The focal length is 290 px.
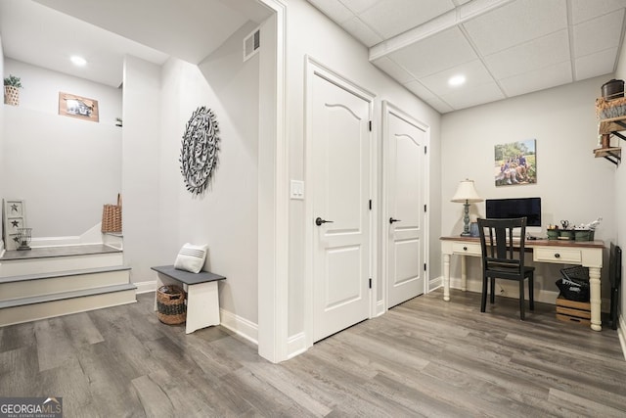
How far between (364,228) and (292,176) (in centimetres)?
99

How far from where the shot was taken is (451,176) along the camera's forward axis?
4.19 m

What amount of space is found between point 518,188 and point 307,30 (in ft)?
10.3

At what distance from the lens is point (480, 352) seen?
6.88ft

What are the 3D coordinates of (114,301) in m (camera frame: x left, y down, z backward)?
(2.10, 0.98, -3.12)

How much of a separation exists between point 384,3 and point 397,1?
9 centimetres

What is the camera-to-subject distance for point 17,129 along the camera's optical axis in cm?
375

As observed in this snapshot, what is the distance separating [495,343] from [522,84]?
2.82 meters

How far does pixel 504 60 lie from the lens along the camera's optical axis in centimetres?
282

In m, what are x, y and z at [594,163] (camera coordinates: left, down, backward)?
(-3.01, -0.48, -3.15)

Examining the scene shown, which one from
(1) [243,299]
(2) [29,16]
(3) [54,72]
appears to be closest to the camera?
(1) [243,299]

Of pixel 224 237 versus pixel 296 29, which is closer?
pixel 296 29

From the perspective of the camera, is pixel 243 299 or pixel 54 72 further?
pixel 54 72

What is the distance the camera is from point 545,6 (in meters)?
2.12

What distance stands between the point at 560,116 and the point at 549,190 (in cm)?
85

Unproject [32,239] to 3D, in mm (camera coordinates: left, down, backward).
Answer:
(3697, 400, -3887)

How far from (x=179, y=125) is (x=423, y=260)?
133 inches

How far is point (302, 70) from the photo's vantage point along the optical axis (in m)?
2.13

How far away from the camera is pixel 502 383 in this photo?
172 cm

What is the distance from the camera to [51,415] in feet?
4.64

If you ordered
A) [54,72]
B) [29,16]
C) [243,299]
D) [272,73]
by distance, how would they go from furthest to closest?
1. [54,72]
2. [29,16]
3. [243,299]
4. [272,73]

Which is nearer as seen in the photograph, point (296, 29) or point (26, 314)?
point (296, 29)

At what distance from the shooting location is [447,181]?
423cm
